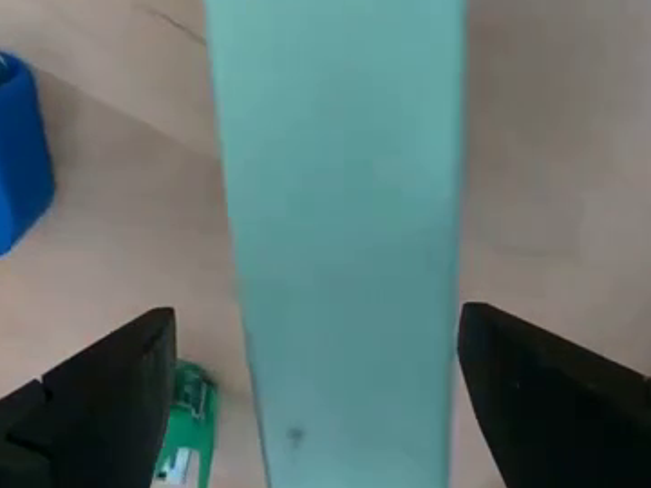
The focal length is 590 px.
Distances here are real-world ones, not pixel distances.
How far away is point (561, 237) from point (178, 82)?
0.08 meters

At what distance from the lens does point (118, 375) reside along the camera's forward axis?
73 mm

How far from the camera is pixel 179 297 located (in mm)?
139

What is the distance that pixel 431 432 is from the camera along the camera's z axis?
8.2 centimetres

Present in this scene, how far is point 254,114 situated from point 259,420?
0.04 m

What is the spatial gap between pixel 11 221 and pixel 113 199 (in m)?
0.02

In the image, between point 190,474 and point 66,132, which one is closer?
point 66,132

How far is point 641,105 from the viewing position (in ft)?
0.36

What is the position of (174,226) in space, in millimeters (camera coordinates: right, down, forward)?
(-34, -4, 127)

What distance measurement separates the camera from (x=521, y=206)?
0.12 m

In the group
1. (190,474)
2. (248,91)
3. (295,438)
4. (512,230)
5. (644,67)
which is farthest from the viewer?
(190,474)

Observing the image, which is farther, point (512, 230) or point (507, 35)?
point (512, 230)

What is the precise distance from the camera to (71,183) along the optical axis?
12.1 cm

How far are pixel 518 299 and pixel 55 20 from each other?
112mm

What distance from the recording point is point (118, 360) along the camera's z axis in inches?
3.04

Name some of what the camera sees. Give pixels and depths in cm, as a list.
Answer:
- mint-green stapler [333,190]: 6.5 cm

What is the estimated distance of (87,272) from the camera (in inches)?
5.35

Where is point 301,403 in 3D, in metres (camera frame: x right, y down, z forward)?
(-0.004, 0.022, 0.080)
